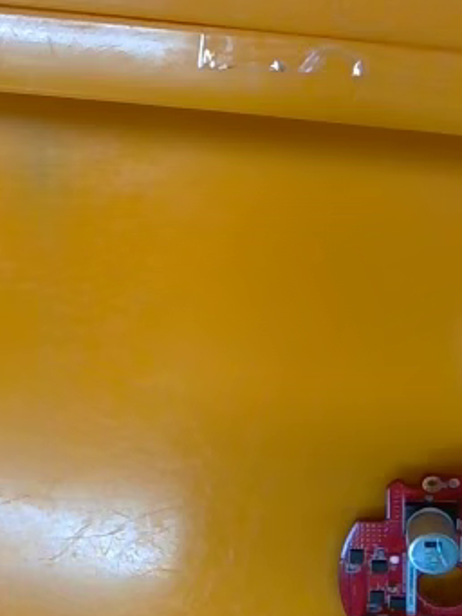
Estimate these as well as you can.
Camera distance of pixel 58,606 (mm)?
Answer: 259 mm.
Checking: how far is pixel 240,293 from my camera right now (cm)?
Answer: 22.0 cm.
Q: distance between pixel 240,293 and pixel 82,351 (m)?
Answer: 0.054 m.
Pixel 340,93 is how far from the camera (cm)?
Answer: 14.1 cm.
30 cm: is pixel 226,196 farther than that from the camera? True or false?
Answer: False.
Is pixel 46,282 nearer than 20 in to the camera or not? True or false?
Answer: True.
